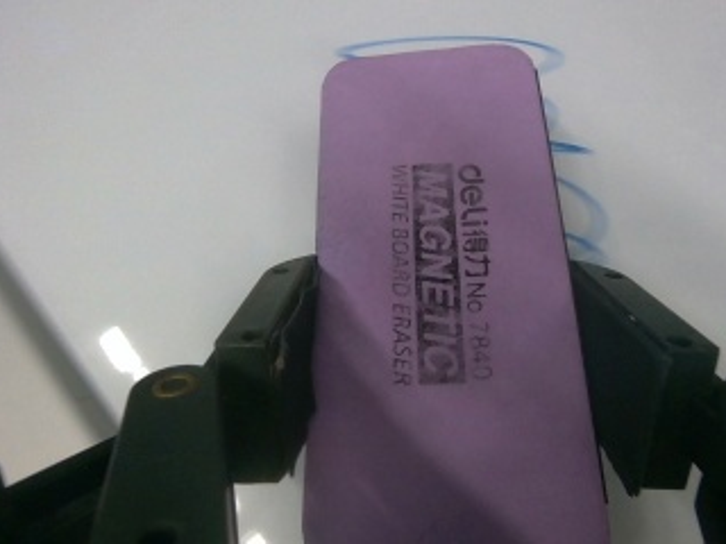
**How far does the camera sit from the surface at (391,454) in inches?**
3.1 inches.

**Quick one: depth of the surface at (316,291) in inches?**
3.6 inches.

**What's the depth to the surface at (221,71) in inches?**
6.5 inches.

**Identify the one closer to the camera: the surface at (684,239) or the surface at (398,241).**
The surface at (398,241).

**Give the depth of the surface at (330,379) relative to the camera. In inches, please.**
3.4 inches.

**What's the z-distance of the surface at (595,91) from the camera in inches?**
5.5 inches.

